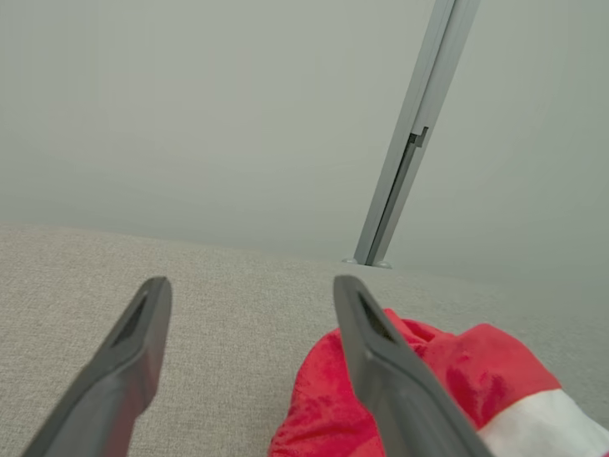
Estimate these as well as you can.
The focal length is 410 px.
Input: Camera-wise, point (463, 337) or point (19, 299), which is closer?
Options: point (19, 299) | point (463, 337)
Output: point (463, 337)
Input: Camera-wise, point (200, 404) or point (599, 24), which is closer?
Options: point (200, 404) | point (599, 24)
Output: point (200, 404)
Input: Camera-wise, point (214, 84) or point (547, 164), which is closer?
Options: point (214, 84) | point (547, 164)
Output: point (214, 84)
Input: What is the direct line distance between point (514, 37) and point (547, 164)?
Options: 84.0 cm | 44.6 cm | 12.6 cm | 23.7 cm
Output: 23.7 cm
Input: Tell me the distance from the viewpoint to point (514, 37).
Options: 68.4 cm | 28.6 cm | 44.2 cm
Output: 68.4 cm
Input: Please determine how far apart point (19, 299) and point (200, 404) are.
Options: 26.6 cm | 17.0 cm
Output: 17.0 cm
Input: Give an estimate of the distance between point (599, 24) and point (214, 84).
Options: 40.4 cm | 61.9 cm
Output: 61.9 cm
